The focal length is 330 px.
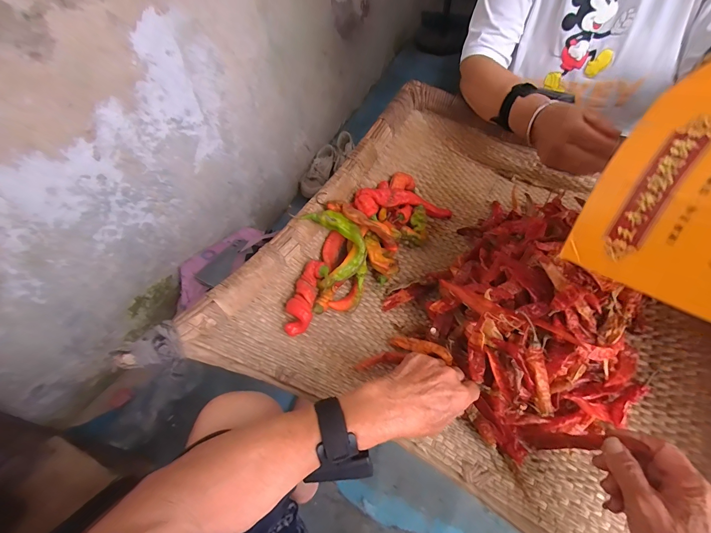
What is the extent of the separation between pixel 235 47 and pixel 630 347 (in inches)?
35.68

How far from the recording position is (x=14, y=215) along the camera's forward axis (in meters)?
0.47

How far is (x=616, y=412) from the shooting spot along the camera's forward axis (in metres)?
0.40

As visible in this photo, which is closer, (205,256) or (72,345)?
(72,345)

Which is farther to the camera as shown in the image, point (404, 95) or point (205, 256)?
point (205, 256)

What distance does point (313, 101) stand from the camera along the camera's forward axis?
111.6 centimetres

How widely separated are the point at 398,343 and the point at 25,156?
0.57 m

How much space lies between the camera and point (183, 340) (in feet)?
1.29

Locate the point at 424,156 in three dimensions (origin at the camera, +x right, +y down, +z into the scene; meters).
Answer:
(0.141, -0.227, 0.681)

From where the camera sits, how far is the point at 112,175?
0.56m

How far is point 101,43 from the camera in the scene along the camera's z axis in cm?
46.3

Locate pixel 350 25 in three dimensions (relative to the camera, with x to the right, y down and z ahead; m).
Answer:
(-0.017, -0.867, 1.194)

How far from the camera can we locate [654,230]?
22.7cm

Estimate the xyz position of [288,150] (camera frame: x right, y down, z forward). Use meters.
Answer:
(-0.212, -0.371, 1.060)

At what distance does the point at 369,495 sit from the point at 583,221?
0.68m

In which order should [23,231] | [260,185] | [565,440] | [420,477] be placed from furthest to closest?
[260,185] → [420,477] → [23,231] → [565,440]

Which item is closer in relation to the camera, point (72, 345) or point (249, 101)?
point (72, 345)

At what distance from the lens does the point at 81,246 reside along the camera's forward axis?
0.57 meters

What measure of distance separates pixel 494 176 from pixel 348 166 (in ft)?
1.10

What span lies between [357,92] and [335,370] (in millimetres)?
1375

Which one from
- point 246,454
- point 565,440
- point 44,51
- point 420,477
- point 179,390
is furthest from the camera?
point 179,390

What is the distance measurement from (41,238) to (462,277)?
2.080ft

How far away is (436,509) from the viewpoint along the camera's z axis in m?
0.65
